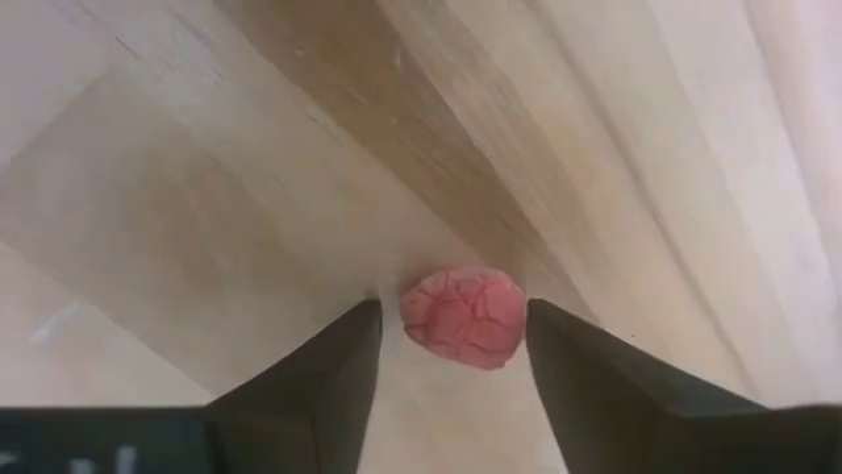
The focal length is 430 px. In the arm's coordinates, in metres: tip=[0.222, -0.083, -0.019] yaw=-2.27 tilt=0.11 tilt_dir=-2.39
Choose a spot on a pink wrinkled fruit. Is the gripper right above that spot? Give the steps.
Pink wrinkled fruit: pixel (463, 316)
Spot straight below the gripper: (459, 312)
Offset right in the picture ≈ -0.002 m
Offset up in the picture ≈ 0.007 m
Picture right, in the arm's axes = (cos(yaw), sin(yaw)) = (cos(-2.27), sin(-2.27)) = (-0.644, -0.765)
Picture up, in the arm's axes = (-sin(yaw), cos(yaw)) = (0.765, -0.644)
Move = offset right · picture right + offset up · picture up = -0.002 · (-0.644, -0.765) + 0.007 · (0.765, -0.644) = (0.007, -0.003) m
Goal = tip + move = (0.222, -0.083) + (0.007, -0.003) = (0.229, -0.086) m
Length of the move = √(0.007² + (-0.003)²) = 0.008 m
Lined up (within 0.02 m)? 0.008 < 0.02, so yes
